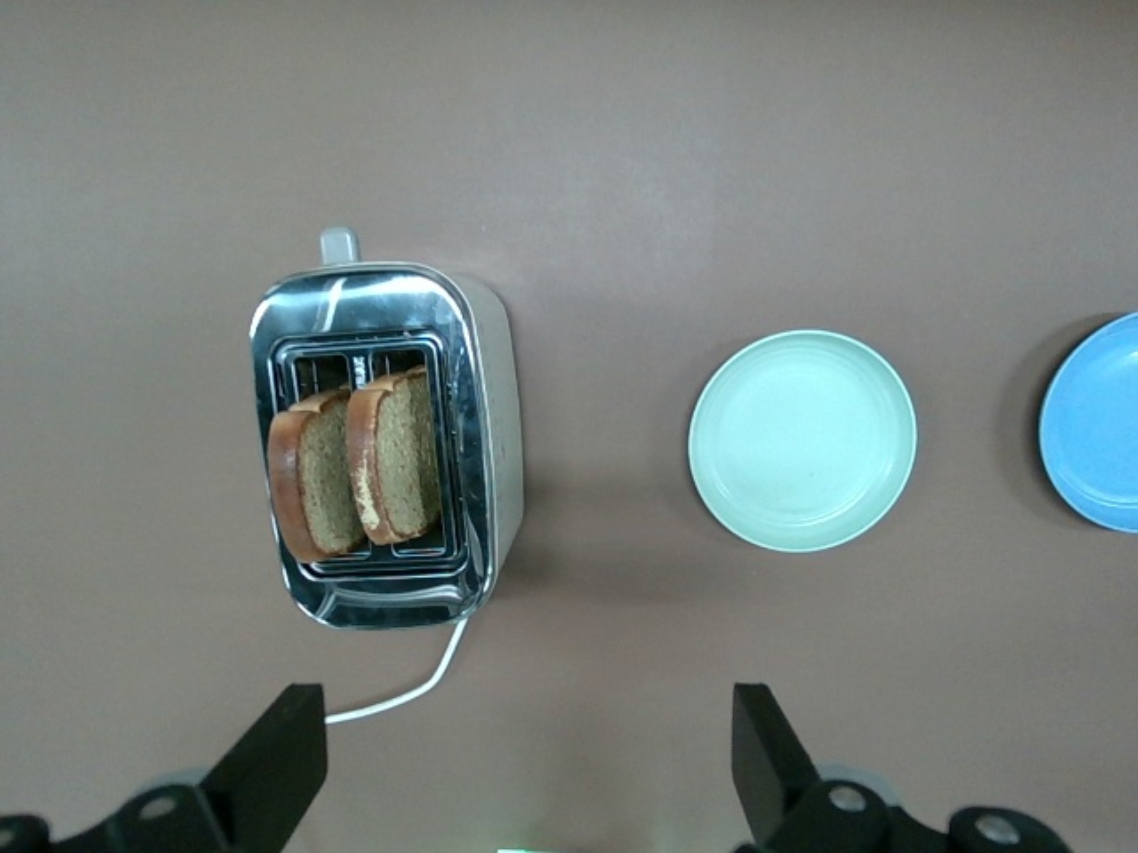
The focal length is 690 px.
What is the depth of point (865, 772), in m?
0.675
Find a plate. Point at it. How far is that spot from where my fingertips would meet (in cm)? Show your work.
Where the fingertips would meet: pixel (531, 695), depth: about 16.4 cm
Plate: pixel (804, 425), depth: about 61.3 cm
Ahead = object depth - fingertip depth = 61.3 - 16.4 = 44.9 cm
Right of the fingertips: about 21.5 cm
Down from the fingertips: about -7.0 cm
Distance = sqrt(ahead^2 + right^2 + down^2) = sqrt(44.9^2 + 21.5^2 + (-7.0)^2) = 50.3 cm
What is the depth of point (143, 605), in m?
0.681
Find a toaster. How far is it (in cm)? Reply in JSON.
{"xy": [342, 324], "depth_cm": 43.8}
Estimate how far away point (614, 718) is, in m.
0.678
